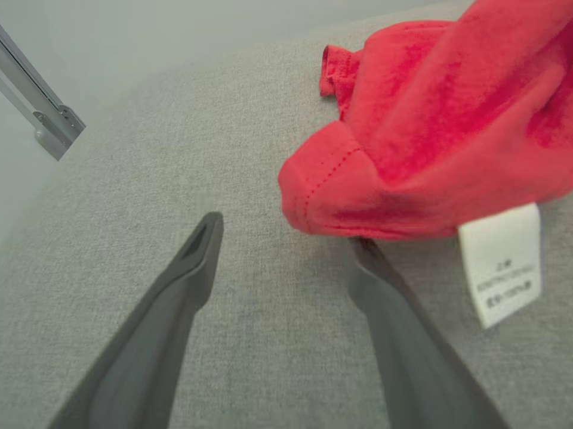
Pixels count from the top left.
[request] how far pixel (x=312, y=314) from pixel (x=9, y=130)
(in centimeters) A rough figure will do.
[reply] 77
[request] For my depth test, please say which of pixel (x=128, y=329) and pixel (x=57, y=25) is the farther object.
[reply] pixel (x=57, y=25)
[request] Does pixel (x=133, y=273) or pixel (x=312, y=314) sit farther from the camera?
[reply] pixel (x=133, y=273)
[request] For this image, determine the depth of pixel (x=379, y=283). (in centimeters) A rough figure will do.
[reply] 8
